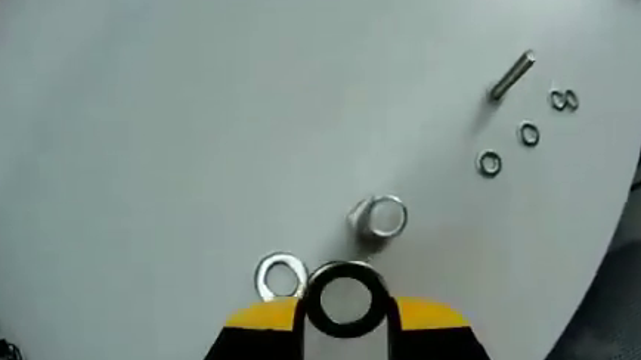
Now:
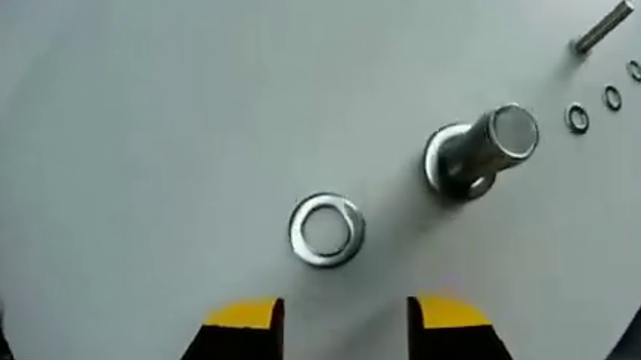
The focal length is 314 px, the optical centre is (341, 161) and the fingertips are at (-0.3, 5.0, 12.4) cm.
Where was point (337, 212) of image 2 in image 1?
[288, 266]
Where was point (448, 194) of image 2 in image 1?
[371, 243]
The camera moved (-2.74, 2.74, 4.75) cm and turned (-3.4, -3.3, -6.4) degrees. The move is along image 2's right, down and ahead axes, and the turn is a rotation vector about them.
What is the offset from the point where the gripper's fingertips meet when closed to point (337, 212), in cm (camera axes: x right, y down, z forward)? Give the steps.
Same point in image 1: (288, 266)
Lens distortion: too large to triangulate
Depth by eye ≈ 14.9 cm
Right of the camera = (x - centre x) · depth / focal length = (337 - 341) · 14.9 / 314 = -0.2 cm
Down from the camera = (y - centre y) · depth / focal length = (212 - 161) · 14.9 / 314 = 2.4 cm
From the fingertips = (right, down, depth) - fingertips = (-0.2, 2.4, 14.9) - (-0.3, 5.0, 12.4) = (0.1, -2.6, 2.5) cm
Between the fingers? no
